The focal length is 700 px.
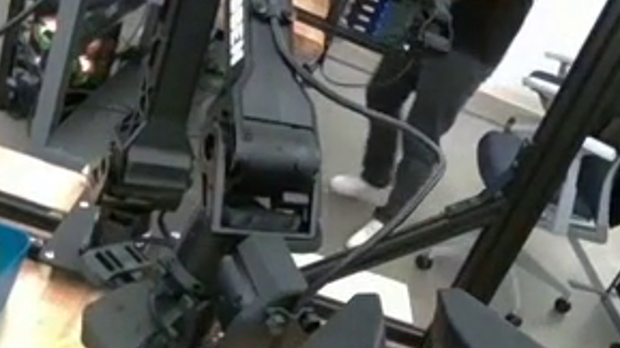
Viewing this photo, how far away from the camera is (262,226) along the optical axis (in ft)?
1.50

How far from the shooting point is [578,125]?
64.3 cm

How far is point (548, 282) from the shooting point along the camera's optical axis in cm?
305.9

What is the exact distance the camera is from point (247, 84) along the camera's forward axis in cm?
47.1

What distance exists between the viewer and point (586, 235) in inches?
105.79

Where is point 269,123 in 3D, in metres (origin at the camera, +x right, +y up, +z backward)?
(-0.026, 0.033, -0.460)

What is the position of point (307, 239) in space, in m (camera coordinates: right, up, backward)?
(-0.001, -0.044, -0.470)

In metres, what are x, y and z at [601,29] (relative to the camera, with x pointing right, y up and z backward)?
(0.265, 0.131, -0.619)

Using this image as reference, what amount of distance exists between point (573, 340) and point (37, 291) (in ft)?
8.12

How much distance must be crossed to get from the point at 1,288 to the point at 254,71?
0.33 metres

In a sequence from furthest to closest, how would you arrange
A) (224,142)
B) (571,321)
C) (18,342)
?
(571,321), (18,342), (224,142)

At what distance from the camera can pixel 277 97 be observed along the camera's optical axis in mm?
474

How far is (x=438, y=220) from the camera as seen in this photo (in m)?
0.69

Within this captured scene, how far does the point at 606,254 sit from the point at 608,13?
287.3 centimetres

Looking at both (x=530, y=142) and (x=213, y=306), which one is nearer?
(x=213, y=306)

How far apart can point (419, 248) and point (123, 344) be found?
0.32m

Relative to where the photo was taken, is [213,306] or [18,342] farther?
[18,342]

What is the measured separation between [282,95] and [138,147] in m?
0.23

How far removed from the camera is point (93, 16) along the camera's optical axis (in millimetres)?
2250

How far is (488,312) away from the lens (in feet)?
0.31

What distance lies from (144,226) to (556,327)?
2.42 metres

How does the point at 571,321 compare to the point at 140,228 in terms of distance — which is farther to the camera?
the point at 571,321

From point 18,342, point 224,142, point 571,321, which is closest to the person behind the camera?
point 224,142
